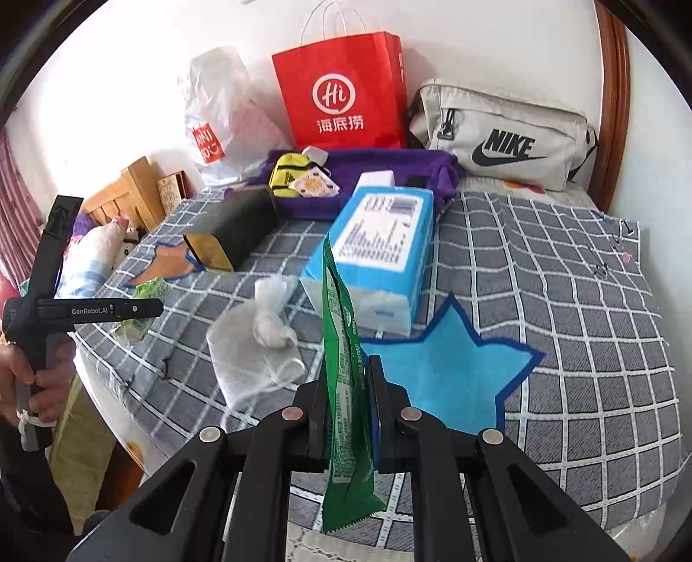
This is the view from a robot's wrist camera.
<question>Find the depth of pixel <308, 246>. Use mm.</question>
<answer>The camera is 330mm from pixel <308, 246>.</answer>
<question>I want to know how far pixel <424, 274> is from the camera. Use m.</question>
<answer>Estimated at 0.265m.</answer>
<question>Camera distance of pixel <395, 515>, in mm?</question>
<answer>That's 126mm.</answer>
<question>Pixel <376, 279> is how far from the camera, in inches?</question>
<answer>Somewhere near 7.7in.</answer>
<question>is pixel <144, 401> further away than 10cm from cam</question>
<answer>yep</answer>
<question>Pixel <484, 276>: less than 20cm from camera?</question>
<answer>nope</answer>
